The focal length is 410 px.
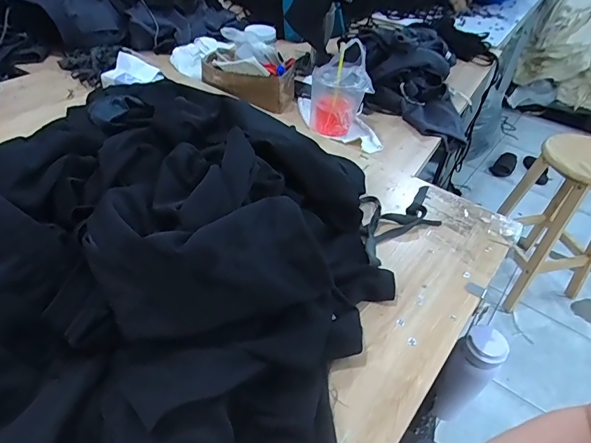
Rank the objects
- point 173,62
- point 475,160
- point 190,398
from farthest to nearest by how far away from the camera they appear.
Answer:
1. point 475,160
2. point 173,62
3. point 190,398

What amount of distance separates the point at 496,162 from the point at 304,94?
151.4 cm

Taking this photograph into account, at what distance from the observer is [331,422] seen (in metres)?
0.458

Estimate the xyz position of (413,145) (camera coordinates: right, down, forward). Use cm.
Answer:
(28.5, -18.4, 100.2)

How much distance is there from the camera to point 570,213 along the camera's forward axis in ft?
4.385

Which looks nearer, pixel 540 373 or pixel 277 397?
pixel 277 397

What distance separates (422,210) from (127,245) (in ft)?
1.693

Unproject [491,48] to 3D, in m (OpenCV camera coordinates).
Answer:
(0.656, -0.580, 1.385)

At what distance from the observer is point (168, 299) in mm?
401

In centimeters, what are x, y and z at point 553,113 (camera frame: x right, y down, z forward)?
(149.9, -63.0, 240.7)

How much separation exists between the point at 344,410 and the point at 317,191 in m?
0.306

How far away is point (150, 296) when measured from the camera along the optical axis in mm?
396

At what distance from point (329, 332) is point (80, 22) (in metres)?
1.131

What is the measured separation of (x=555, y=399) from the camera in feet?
4.285

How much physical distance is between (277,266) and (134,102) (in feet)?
1.222

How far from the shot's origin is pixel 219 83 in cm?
104.8

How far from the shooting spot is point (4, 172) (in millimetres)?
460

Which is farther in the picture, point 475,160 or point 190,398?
point 475,160

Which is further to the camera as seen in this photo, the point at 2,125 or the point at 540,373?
the point at 540,373

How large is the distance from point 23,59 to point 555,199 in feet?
5.796

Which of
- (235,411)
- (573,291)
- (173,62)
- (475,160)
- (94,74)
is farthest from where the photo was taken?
(475,160)

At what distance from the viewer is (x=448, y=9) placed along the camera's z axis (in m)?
1.574

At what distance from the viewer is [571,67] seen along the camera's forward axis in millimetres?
2121
